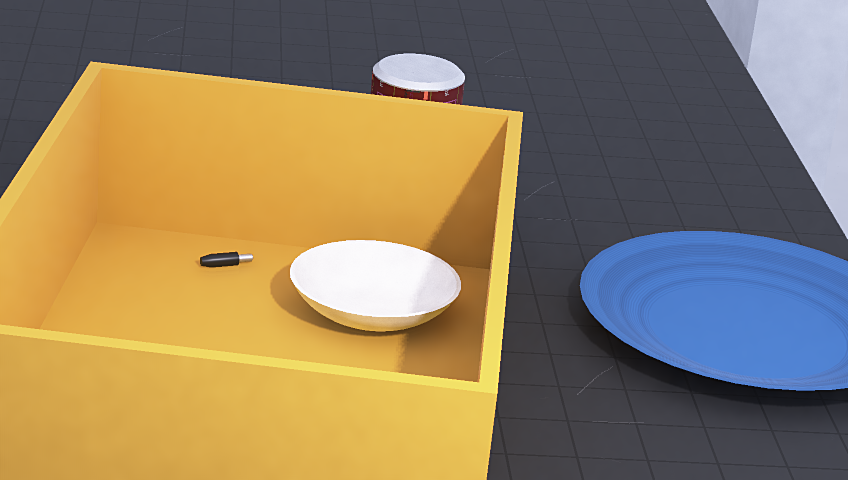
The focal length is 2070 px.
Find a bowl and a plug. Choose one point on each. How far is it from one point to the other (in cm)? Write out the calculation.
Bowl: at (375, 284), depth ≈ 141.0 cm
Plug: at (224, 259), depth ≈ 141.7 cm
Offset in the image plane ≈ 10.5 cm
Depth offset = 141.7 - 141.0 = 0.7 cm
Distance = √(offset in the image plane² + depth offset²) = √(10.5² + 0.7²) = 10.5 cm
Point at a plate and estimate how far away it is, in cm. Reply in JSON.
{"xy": [727, 306], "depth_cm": 143.9}
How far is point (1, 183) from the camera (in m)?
1.52
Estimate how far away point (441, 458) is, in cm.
107.4
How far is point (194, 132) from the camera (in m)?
1.43
